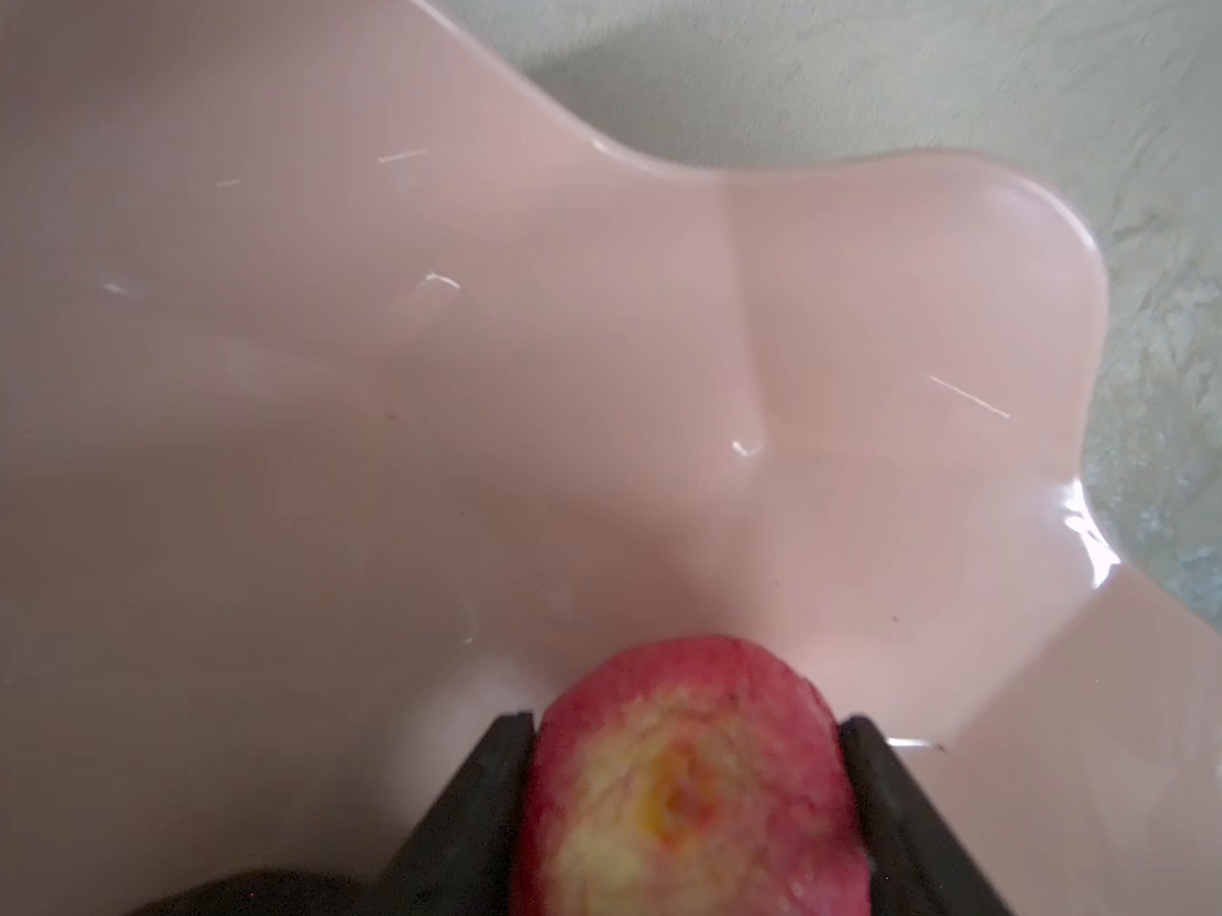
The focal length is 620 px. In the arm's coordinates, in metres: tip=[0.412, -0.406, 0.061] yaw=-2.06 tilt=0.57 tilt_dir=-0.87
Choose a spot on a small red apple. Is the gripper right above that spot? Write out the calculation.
Small red apple: pixel (686, 830)
Going straight down, the gripper lands at: (677, 757)
Error right in the image ≈ -0.003 m
Error up in the image ≈ 0.001 m
Image right, in the arm's axes = (cos(yaw), sin(yaw)) = (cos(-2.06), sin(-2.06)) = (-0.470, -0.883)
Image up, in the arm's axes = (-sin(yaw), cos(yaw)) = (0.883, -0.470)
Move = error right * image right + error up * image up = -0.003 * (-0.470, -0.883) + 0.001 * (0.883, -0.470) = (0.002, 0.002) m
Target = tip + move = (0.412, -0.406) + (0.002, 0.002) = (0.414, -0.404) m
Distance to move = sqrt(0.002^2 + 0.002^2) = 0.003 m
Lined up (within 0.02 m)? 0.003 < 0.02, so yes
